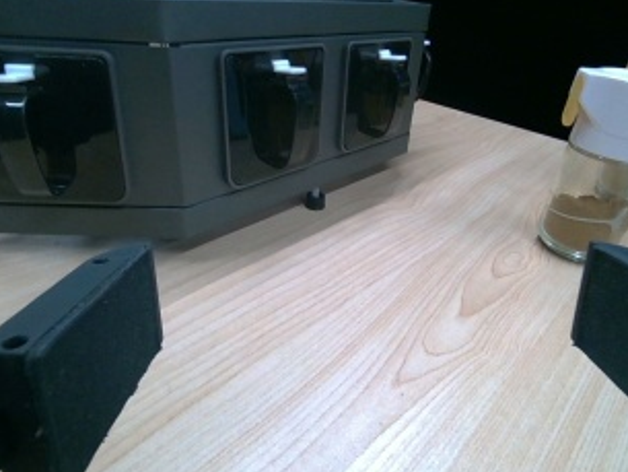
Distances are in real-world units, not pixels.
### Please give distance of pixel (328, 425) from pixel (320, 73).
Roughly 19.8 cm.

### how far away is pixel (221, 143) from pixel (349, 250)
Roughly 10.2 cm.

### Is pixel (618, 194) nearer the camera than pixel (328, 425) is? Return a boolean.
False

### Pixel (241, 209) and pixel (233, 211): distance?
Roughly 0.6 cm.

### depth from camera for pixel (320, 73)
Roughly 27.1 cm.

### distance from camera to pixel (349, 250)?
Roughly 28.2 cm.

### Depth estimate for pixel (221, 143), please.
Roughly 23.9 cm.

